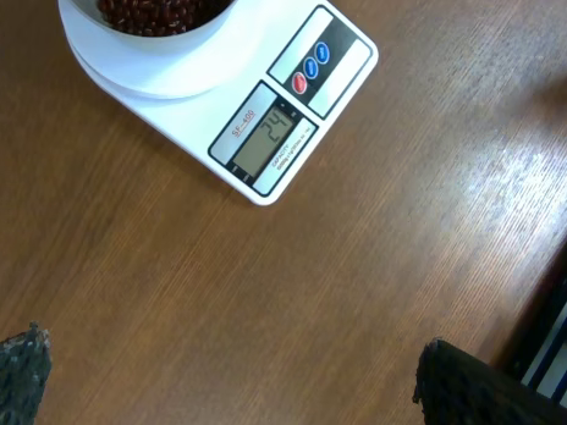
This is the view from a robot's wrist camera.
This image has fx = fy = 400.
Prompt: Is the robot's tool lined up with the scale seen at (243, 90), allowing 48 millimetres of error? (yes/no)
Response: yes

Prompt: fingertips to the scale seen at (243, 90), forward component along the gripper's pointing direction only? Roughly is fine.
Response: Around 0.23 metres to go.

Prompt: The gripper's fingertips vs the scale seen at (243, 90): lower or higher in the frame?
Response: In the frame, the gripper's fingertips appear lower than the scale seen at (243, 90).

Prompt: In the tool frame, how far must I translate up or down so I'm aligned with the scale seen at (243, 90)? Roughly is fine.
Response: It's 0.03 metres up in the gripper's frame.

